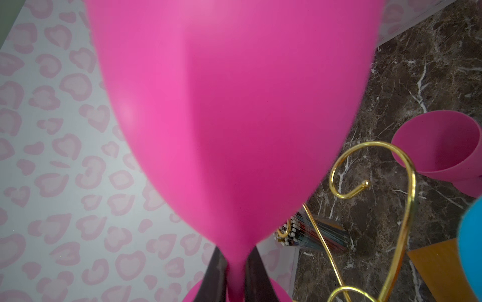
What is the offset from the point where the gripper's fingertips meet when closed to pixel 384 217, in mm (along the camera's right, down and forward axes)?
(343, 91, 290)

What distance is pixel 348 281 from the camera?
0.413 meters

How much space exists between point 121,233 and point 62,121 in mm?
315

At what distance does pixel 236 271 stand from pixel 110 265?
54.3 cm

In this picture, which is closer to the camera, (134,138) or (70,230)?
(134,138)

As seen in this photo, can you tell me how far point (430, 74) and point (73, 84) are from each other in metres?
0.880

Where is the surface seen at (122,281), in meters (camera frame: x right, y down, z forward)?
(-0.297, 0.323, 0.447)

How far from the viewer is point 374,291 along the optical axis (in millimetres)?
364

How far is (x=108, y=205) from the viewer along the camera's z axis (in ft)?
1.493

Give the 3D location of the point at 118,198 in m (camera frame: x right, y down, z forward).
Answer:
(-0.318, 0.123, 0.465)

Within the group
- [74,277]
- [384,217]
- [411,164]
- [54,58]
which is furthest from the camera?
[54,58]

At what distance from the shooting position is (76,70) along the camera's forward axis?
460 mm

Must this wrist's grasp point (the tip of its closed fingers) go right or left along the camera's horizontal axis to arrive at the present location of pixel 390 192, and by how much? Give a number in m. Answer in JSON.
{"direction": "right", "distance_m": 0.359}

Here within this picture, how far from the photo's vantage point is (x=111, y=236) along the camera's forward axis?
450 millimetres

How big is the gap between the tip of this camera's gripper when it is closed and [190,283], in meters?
0.526

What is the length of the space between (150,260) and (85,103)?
441mm

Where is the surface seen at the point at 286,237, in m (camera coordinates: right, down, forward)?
(0.121, 0.189, 0.395)

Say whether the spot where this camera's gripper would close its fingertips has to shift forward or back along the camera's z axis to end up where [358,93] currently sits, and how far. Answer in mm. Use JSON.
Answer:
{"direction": "back", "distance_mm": 26}

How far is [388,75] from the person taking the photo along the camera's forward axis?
463 mm

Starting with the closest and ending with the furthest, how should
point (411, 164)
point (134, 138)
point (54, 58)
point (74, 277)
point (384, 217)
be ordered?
1. point (134, 138)
2. point (411, 164)
3. point (384, 217)
4. point (74, 277)
5. point (54, 58)

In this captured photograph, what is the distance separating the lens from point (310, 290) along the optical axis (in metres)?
0.498

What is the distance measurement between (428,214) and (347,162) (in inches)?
7.93

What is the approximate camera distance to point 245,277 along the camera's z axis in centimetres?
7.2

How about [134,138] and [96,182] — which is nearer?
[134,138]

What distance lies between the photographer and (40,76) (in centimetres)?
43.4

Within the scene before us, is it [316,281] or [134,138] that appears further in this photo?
[316,281]

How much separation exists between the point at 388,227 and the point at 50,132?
83.7 cm
